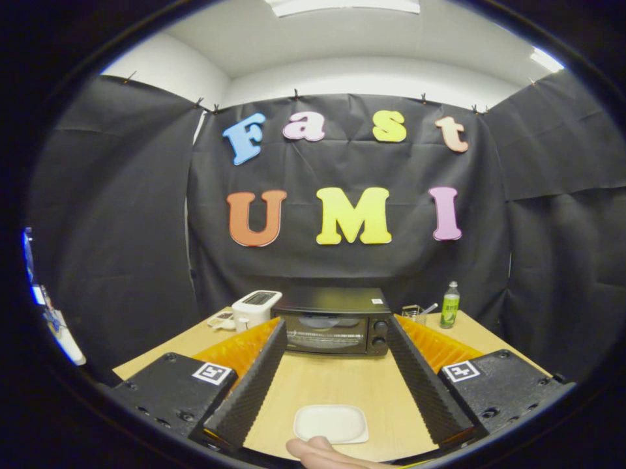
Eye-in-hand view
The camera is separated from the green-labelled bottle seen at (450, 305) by 22.1 inches.
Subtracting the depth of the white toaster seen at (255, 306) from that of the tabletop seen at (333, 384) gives -8.0 inches.
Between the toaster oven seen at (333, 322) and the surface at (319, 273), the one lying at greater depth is the surface at (319, 273).
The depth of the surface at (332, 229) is 36.6 inches.
